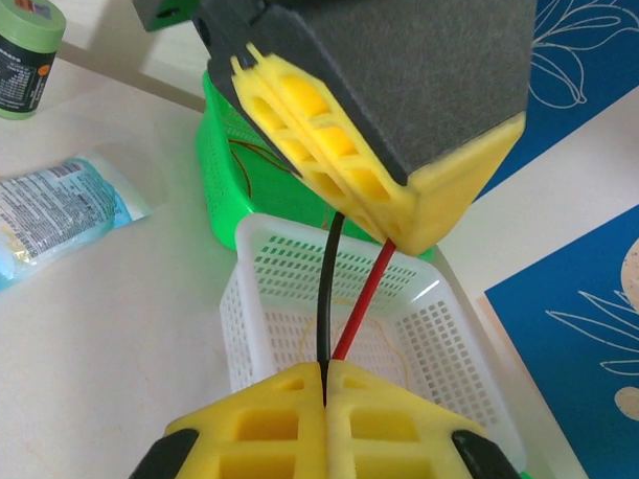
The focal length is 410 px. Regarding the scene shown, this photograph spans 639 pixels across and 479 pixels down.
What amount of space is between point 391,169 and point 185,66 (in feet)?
2.019

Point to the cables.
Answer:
(324, 301)

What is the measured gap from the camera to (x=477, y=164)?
87 millimetres

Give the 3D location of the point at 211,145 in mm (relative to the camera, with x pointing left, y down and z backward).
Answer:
(127, -110, -484)

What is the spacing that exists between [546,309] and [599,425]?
142mm

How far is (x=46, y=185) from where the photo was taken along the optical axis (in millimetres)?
356

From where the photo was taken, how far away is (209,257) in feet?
1.495

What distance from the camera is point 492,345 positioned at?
575mm

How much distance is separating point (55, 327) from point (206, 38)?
0.304m

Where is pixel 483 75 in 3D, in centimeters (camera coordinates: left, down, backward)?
(-3.2, -3.2, -7.9)

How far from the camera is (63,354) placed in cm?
30.7

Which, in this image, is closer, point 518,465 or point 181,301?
point 181,301

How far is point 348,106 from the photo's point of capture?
0.226 feet

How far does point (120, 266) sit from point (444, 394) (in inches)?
16.33

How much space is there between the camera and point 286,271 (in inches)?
17.50

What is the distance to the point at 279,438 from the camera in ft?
0.237

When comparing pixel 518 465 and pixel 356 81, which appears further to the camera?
pixel 518 465

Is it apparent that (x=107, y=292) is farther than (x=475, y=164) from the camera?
Yes
